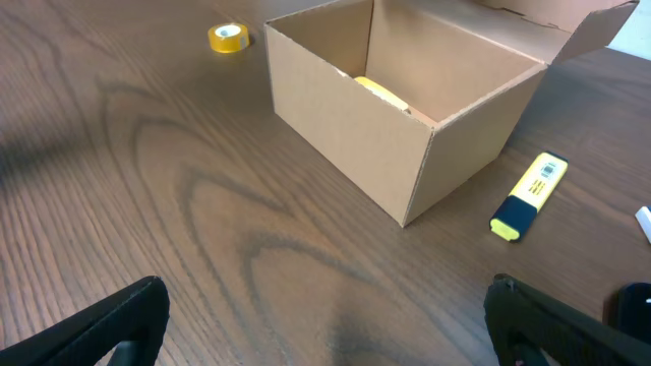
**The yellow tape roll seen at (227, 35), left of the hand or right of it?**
left

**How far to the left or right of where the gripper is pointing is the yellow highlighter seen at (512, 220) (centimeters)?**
14.5 to the right

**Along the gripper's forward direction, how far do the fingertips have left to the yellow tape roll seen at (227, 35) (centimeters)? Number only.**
42.1

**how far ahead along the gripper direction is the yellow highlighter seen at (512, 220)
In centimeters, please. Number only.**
14.7

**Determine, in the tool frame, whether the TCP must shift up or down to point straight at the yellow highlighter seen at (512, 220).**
down

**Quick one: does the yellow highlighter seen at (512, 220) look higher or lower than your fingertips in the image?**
higher

